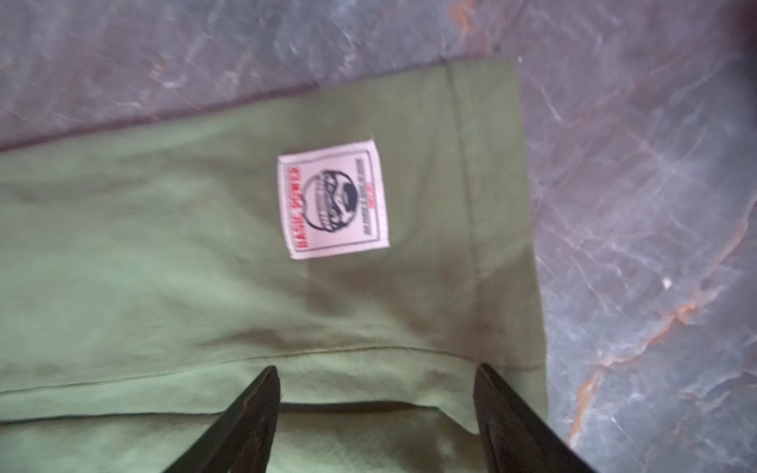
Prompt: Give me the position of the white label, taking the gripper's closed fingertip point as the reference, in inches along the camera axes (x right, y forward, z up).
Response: [-0.7, 0.9, 2.4]

